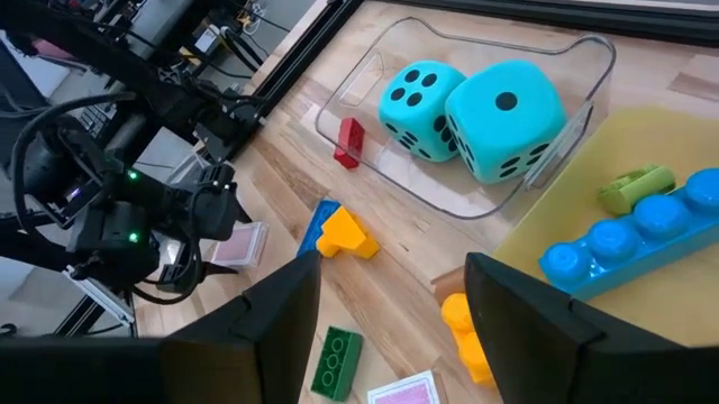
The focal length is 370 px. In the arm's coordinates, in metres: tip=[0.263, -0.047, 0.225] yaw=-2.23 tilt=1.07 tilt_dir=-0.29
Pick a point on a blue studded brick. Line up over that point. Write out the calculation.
Blue studded brick: pixel (629, 233)
Where the gripper would land: (548, 377)
Error right in the image: about 0.080 m
Error up in the image: about 0.072 m
Image right, in the arm's axes = (cos(yaw), sin(yaw)) = (cos(-2.23), sin(-2.23)) = (-0.612, -0.790)
Image up, in the arm's axes = (-sin(yaw), cos(yaw)) = (0.790, -0.612)
Move = error right * image right + error up * image up = 0.080 * (-0.612, -0.790) + 0.072 * (0.790, -0.612) = (0.008, -0.107) m
Goal = tip + move = (0.263, -0.047) + (0.008, -0.107) = (0.271, -0.154) m
Length of the move = sqrt(0.008^2 + (-0.107)^2) = 0.107 m
Lined up before moving (within 0.02 m)? 0.107 >= 0.02, so no
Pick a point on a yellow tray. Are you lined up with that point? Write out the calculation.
Yellow tray: pixel (640, 146)
Where the gripper would land: (548, 377)
Error right in the image: about 0.116 m
Error up in the image: about 0.153 m
Image right, in the arm's axes = (cos(yaw), sin(yaw)) = (cos(-2.23), sin(-2.23)) = (-0.612, -0.790)
Image up, in the arm's axes = (-sin(yaw), cos(yaw)) = (0.790, -0.612)
Move = error right * image right + error up * image up = 0.116 * (-0.612, -0.790) + 0.153 * (0.790, -0.612) = (0.050, -0.185) m
Goal = tip + move = (0.263, -0.047) + (0.050, -0.185) = (0.313, -0.232) m
Length of the move = sqrt(0.050^2 + (-0.185)^2) = 0.192 m
Lined up (within 0.02 m)? 0.192 >= 0.02, so no
